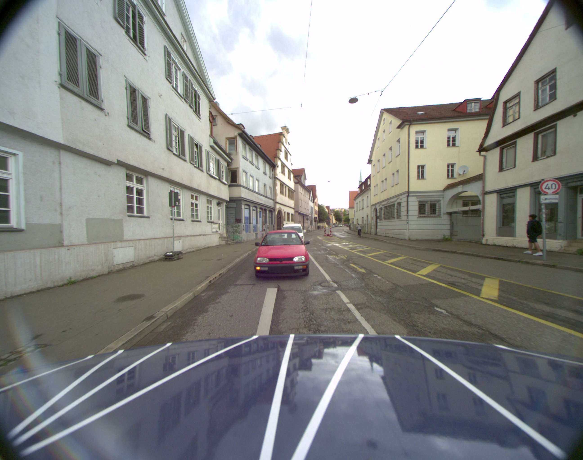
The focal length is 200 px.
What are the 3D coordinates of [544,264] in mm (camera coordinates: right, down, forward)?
(9588, 1232, 7795)

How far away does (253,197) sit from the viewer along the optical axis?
2033cm

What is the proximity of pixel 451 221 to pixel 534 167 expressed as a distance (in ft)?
26.1

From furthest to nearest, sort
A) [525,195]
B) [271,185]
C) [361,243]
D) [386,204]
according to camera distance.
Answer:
[271,185], [386,204], [361,243], [525,195]

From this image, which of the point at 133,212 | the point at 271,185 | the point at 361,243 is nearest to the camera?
the point at 133,212

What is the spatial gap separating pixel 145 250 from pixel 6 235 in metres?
3.68

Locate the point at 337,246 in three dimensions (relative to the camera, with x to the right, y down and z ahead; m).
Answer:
(3.22, 1.05, 14.80)

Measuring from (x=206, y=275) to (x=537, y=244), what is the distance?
46.4ft

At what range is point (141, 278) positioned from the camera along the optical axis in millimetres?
6255

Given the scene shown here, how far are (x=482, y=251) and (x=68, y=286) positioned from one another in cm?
1741

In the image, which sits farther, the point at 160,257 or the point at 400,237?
the point at 400,237

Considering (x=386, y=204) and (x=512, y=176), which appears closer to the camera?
(x=512, y=176)

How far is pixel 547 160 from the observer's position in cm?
1038

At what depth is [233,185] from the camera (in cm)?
1770

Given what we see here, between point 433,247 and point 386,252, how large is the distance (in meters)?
4.95

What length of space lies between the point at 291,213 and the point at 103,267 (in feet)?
98.5

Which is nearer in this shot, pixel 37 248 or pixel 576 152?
pixel 37 248

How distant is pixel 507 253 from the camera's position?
1049 cm

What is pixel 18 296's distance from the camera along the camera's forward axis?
422cm

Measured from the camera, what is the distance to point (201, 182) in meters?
12.4

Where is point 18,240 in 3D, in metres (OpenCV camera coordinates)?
(-5.84, 0.18, 4.36)

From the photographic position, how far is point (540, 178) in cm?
1069

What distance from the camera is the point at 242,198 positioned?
1745 cm
